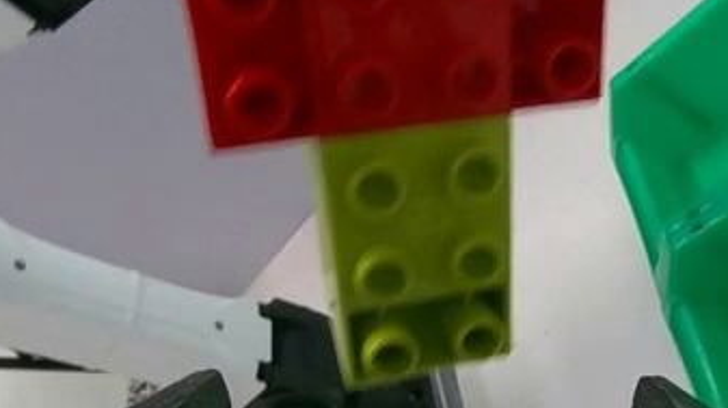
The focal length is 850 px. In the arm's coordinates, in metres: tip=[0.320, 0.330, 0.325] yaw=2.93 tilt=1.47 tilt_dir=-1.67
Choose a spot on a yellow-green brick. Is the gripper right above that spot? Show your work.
Yellow-green brick: pixel (424, 253)
Going straight down, the gripper lands at: (427, 387)
Error right in the image ≈ 0.013 m
Error up in the image ≈ 0.017 m
Image right, in the arm's axes = (cos(yaw), sin(yaw)) = (cos(2.93), sin(2.93)) = (-0.978, 0.210)
Image up, in the arm's axes = (-sin(yaw), cos(yaw)) = (-0.210, -0.978)
Move = error right × image right + error up × image up = 0.013 × (-0.978, 0.210) + 0.017 × (-0.210, -0.978) = (-0.016, -0.014) m
Goal = tip + move = (0.320, 0.330) + (-0.016, -0.014) = (0.304, 0.316) m
Length of the move = √((-0.016)² + (-0.014)²) = 0.021 m
Lined up (within 0.02 m)? 0.021 ≥ 0.02, so no
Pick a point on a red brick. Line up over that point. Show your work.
Red brick: pixel (389, 11)
Going straight down, the gripper lands at: (427, 387)
Error right in the image ≈ 0.037 m, after correcting for the viewing angle (in raw pixels, the point is left of the landing spot)
Error up in the image ≈ 0.034 m
Image right, in the arm's axes = (cos(yaw), sin(yaw)) = (cos(2.93), sin(2.93)) = (-0.978, 0.210)
Image up, in the arm's axes = (-sin(yaw), cos(yaw)) = (-0.210, -0.978)
Move = error right × image right + error up × image up = 0.037 × (-0.978, 0.210) + 0.034 × (-0.210, -0.978) = (-0.043, -0.025) m
Goal = tip + move = (0.320, 0.330) + (-0.043, -0.025) = (0.277, 0.305) m
Length of the move = √((-0.043)² + (-0.025)²) = 0.050 m
Already lined up (within 0.02 m)? 0.050 ≥ 0.02, so no
